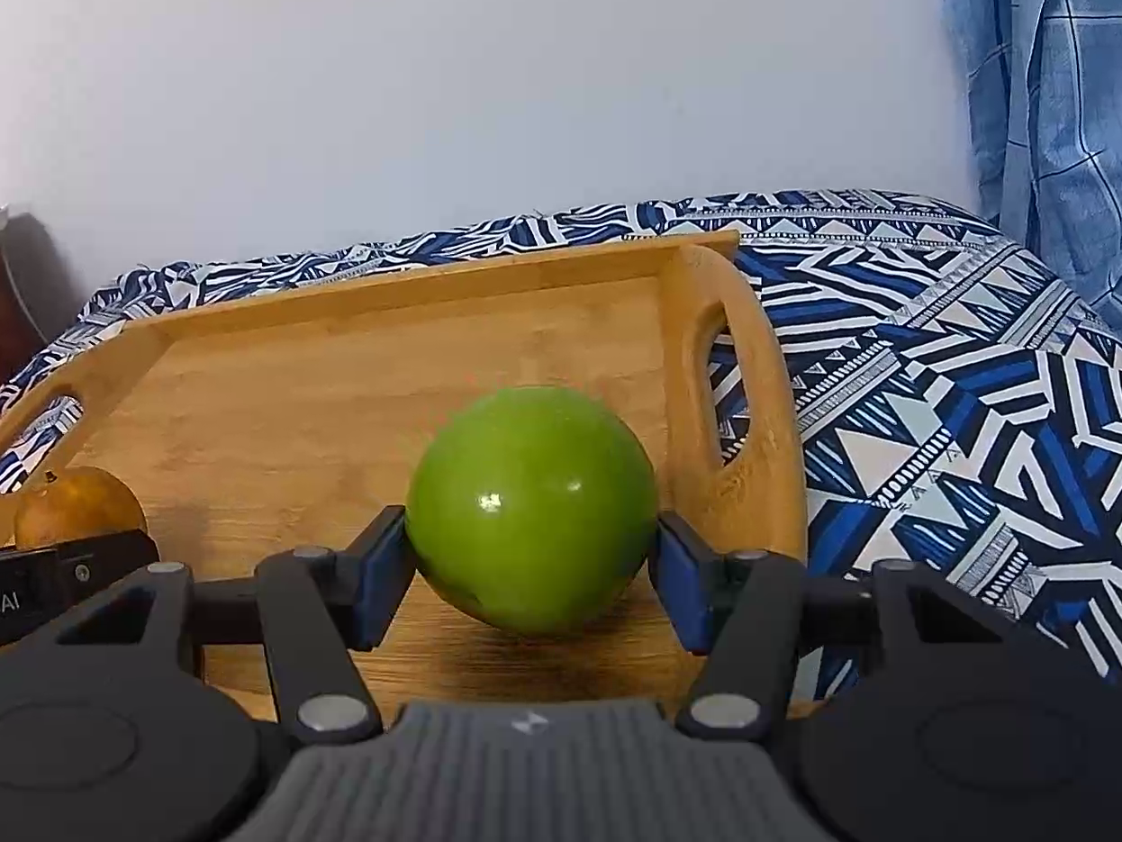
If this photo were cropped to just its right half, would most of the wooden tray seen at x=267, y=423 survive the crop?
no
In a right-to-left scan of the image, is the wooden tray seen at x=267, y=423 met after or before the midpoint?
after
